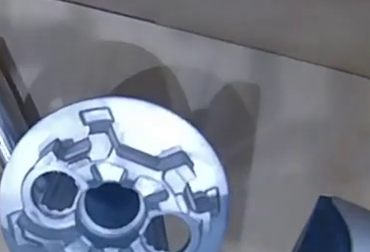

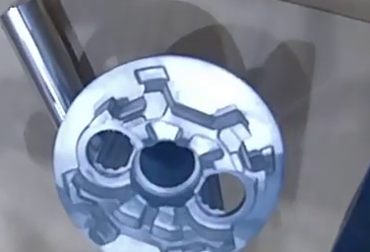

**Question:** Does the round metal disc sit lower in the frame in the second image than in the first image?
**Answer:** no

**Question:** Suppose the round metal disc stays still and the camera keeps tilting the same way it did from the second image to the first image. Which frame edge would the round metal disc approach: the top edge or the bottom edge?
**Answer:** the bottom edge

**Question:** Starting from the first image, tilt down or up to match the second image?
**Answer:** down

